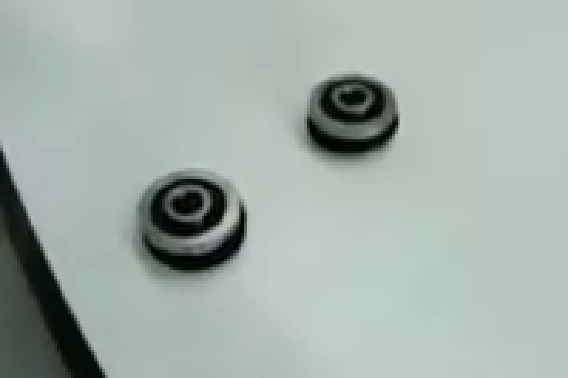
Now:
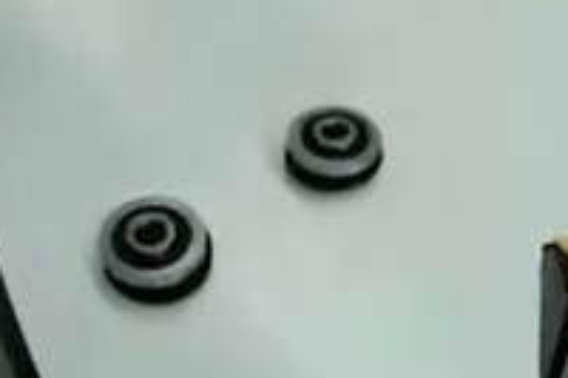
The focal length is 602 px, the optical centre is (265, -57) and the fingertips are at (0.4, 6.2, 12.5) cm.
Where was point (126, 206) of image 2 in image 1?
[162, 179]
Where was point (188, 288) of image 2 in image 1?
[225, 254]
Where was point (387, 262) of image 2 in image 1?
[410, 222]
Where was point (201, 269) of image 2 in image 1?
[236, 236]
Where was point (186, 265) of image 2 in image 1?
[221, 233]
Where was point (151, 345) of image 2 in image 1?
[194, 312]
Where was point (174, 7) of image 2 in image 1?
out of view
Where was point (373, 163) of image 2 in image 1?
[390, 126]
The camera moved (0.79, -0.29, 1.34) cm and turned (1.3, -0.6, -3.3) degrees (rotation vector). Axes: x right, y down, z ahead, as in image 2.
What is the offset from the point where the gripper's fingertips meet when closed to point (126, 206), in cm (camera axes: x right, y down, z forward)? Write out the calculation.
In image 1: (162, 179)
Lens distortion: too large to triangulate
Depth by eye ≈ 22.2 cm
Right of the camera ≈ -5.6 cm
Down from the camera ≈ 10.6 cm
From the fingertips = (right, down, depth) - fingertips = (-5.6, 10.6, 22.2) - (0.4, 6.2, 12.5) = (-6.0, 4.4, 9.7) cm
Would the fingertips close on that exact spot? no
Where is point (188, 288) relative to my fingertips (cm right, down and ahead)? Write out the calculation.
In image 1: (225, 254)
Lens distortion: too large to triangulate
Depth by eye ≈ 19.6 cm
Right of the camera ≈ -2.9 cm
Down from the camera ≈ 12.8 cm
From the fingertips = (right, down, depth) - fingertips = (-2.9, 12.8, 19.6) - (0.4, 6.2, 12.5) = (-3.3, 6.6, 7.1) cm
Would the fingertips close on that exact spot? no
